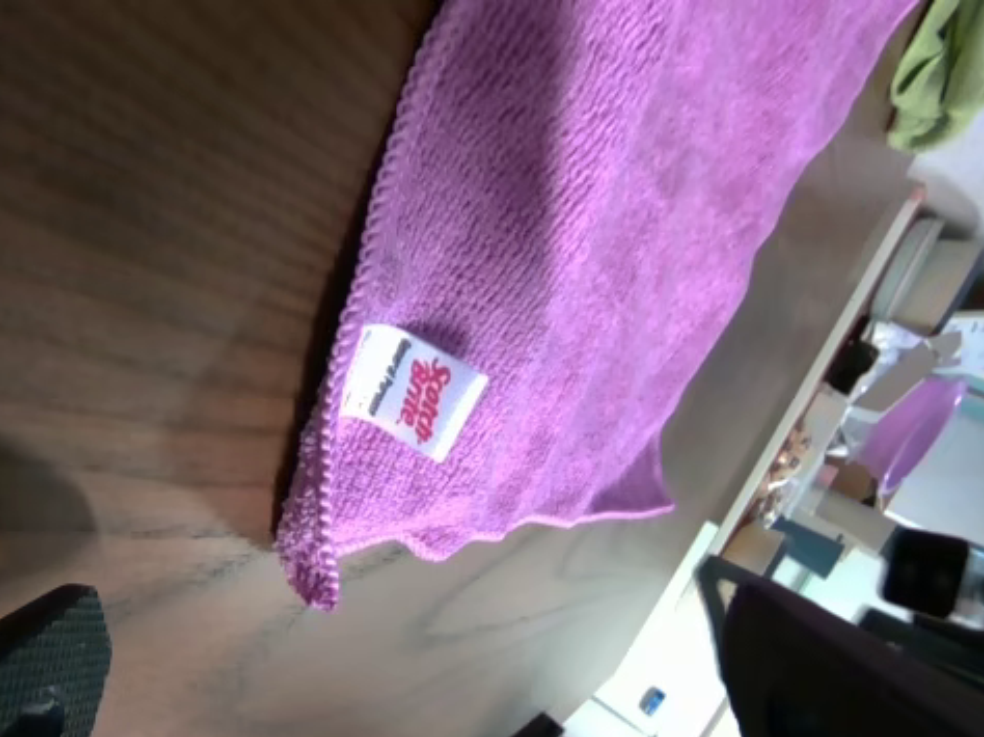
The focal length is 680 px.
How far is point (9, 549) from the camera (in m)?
0.096
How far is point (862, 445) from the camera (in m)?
1.481
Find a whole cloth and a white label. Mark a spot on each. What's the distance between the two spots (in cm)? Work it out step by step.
Whole cloth: at (574, 148), depth ~ 13.7 cm
White label: at (412, 393), depth ~ 13.5 cm
Difference across the image ~ 6.0 cm
Depth difference = 13.7 - 13.5 = 0.2 cm
Total distance = sqrt(difference across the image**2 + depth difference**2) = sqrt(6.0**2 + 0.2**2) = 6.0 cm
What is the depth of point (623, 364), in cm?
25.1
